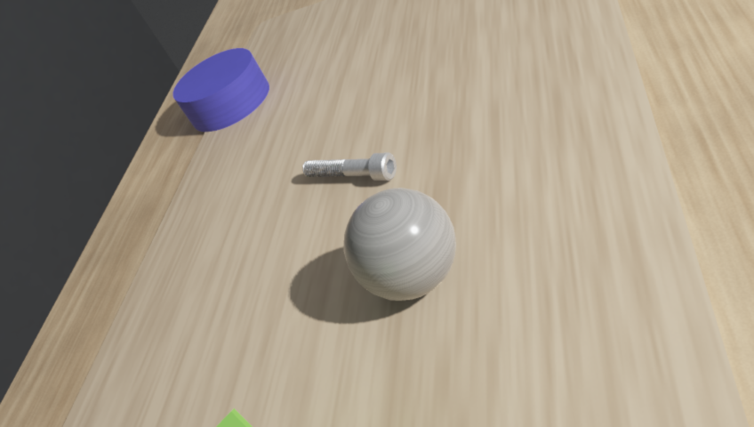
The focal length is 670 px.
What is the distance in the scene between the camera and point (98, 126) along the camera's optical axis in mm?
890

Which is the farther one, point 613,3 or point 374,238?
point 613,3

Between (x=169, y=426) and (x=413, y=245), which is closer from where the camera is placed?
(x=413, y=245)

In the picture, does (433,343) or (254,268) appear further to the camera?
(254,268)

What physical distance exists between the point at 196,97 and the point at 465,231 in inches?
8.06

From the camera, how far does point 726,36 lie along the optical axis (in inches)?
11.17

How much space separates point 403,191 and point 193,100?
20.3cm

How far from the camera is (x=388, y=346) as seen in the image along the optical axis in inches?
9.14

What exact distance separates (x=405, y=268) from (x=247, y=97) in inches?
8.41

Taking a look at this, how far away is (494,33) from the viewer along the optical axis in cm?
35.6

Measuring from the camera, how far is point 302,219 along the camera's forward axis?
0.304 metres

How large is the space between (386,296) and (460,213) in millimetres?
55

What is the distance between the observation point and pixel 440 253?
22.2 centimetres

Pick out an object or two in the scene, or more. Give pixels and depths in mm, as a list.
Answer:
- ball (399,244): 217 mm

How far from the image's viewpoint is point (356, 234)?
224mm

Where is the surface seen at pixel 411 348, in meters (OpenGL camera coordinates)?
(0.012, -0.046, -0.228)

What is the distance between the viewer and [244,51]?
41.0cm

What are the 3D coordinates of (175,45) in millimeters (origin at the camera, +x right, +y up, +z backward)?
(-980, 816, -3245)
